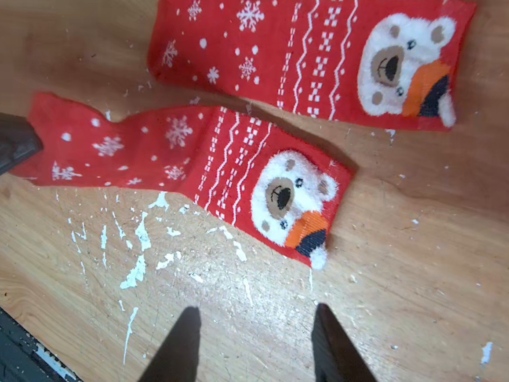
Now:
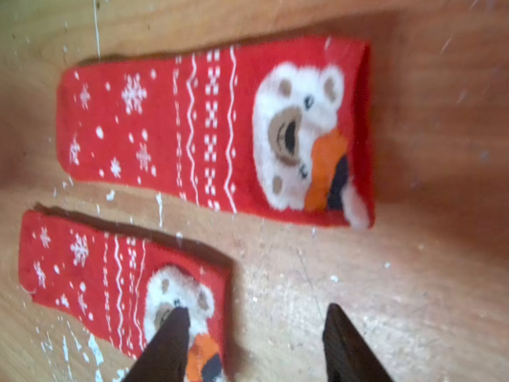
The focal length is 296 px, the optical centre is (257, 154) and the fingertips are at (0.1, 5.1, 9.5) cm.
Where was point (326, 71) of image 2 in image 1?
[437, 21]
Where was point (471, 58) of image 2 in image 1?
out of view
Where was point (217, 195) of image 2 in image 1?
[320, 102]
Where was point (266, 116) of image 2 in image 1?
[373, 50]
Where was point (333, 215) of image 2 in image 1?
[424, 119]
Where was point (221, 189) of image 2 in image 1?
[325, 97]
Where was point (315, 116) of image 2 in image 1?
[417, 53]
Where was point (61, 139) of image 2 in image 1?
[155, 44]
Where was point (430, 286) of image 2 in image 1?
[475, 182]
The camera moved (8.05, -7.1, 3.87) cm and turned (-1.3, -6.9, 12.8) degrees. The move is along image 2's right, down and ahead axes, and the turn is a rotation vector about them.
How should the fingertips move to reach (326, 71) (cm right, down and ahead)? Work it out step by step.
In image 1: (437, 21)
Lens distortion: small
Without the rotation = (437, 21) rotated by (1.3, 6.9, -12.8) degrees = (453, -43)
Disparity in x = 453 - 326 = 127 px
Pixels from centre = 453 - 257 = 196 px
Depth = (focal length × move right - pixels from centre × move ahead) / disparity = (296 × 8.05 - 196 × 3.87) / 127 = (2382.8 - 758.52) / 127 = 1624.28 / 127 = 12.8 cm
Right of the camera ≈ 3.0 cm
Down from the camera ≈ -3.3 cm
From the fingertips = (right, down, depth) - fingertips = (3.0, -3.3, 12.8) - (0.1, 5.1, 9.5) = (2.9, -8.4, 3.3) cm
Between the fingers? no
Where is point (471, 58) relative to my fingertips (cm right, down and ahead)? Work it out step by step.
In image 1: out of view, so can't triangulate
Estimated depth ≈ 11.4 cm
Right of the camera ≈ 8.3 cm
Down from the camera ≈ -3.4 cm
From the fingertips = (right, down, depth) - fingertips = (8.3, -3.4, 11.4) - (0.1, 5.1, 9.5) = (8.2, -8.5, 1.9) cm
Between the fingers? no
